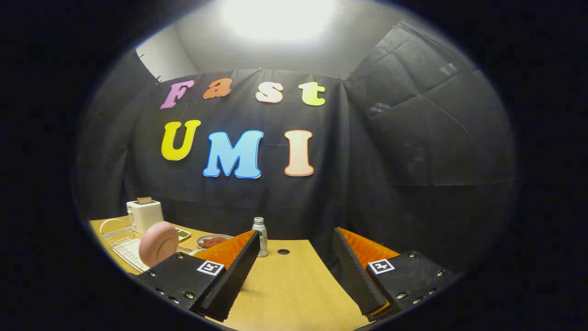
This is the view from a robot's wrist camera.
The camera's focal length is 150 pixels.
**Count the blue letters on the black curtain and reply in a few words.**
One blue letter

**Is it the case that the bowl at (213, 240) lies farther from the camera than pixel (184, 209)? (yes/no)**
no

**Distance of the small bottle at (263, 237) from the lens? (Unit: cm) Use a full sentence.**
The estimated depth of the small bottle at (263, 237) from the camera is 51 centimeters.

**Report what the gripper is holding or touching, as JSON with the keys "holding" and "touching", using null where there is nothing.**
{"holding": null, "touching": null}

**please estimate depth for pixel (398, 198)
(Unit: cm) Use a full sentence.**
The camera is separated from pixel (398, 198) by 50 centimeters.

**Relative to the camera, is pixel (276, 271) nearer than pixel (313, 283)? (yes/no)**
no

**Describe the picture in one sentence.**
A fisheye view shows an open two-fingered gripper with orange inner pads in front of a wooden table holding a bottle, a white toaster-like appliance and other items, with colourful letters spelling "Fast UMI" on a black curtain behind.

